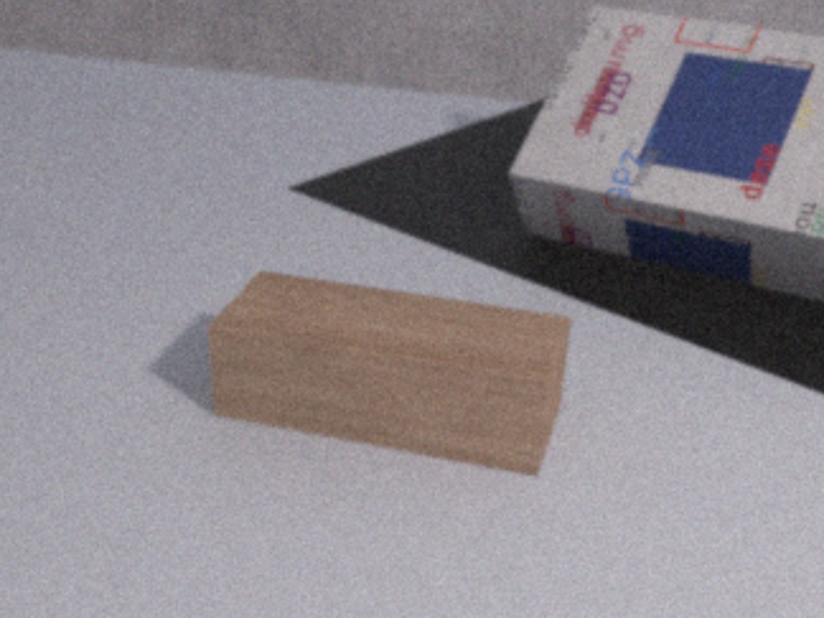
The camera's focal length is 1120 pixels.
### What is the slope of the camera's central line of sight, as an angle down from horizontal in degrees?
27

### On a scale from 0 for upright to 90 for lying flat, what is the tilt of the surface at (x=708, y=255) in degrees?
34

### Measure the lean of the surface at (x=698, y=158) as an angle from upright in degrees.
56

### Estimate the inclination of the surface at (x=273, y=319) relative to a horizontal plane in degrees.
0

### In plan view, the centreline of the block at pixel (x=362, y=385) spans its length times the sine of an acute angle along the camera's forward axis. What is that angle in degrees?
16

